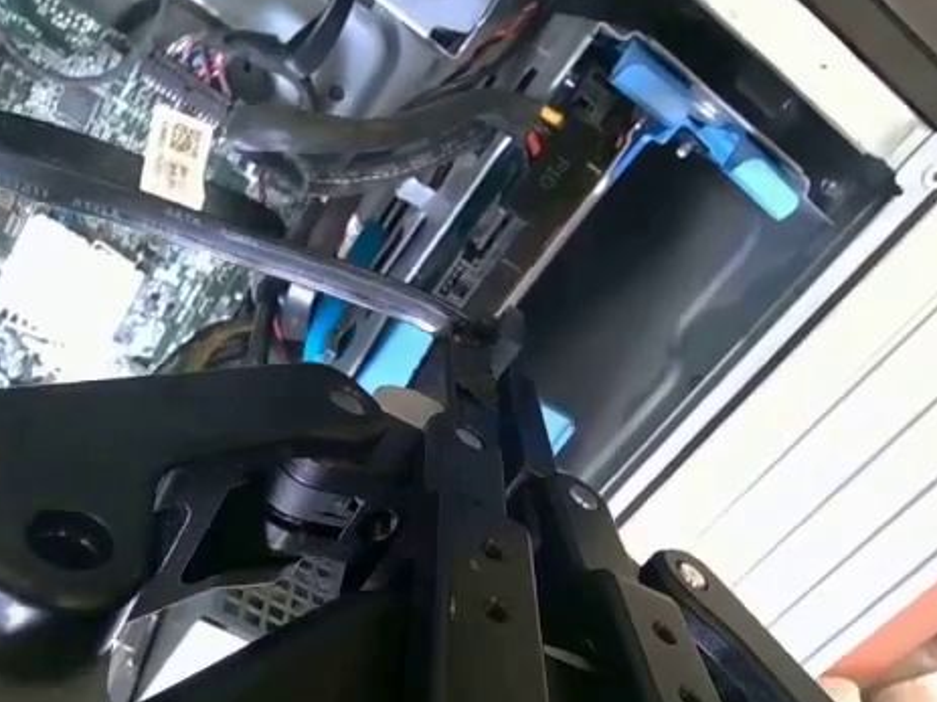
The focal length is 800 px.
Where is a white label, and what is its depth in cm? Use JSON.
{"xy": [177, 154], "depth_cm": 16.6}
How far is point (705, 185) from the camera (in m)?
0.241
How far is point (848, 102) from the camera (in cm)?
14.7
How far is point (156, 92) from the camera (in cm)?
27.7
